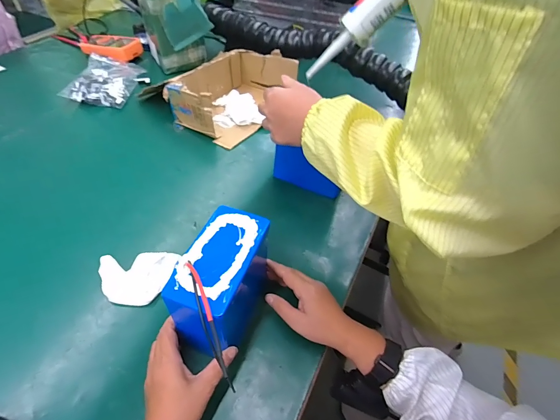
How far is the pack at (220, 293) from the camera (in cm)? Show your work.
Endpoints: (221, 205), (234, 391)
True size ≈ 23.9 cm
Size in pixels = √((234 − 221)² + (391 − 205)²) = 186 px
Focal length ≈ 320 px
Depth = focal length × true size / size in pixels = 320 × 23.9 / 186 = 41.1 cm
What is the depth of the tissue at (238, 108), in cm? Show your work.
Endpoints: (212, 118), (264, 118)
True size ≈ 13.5 cm
Size in pixels = 264 − 212 = 52 px
Depth = focal length × true size / size in pixels = 320 × 13.5 / 52 = 83.1 cm
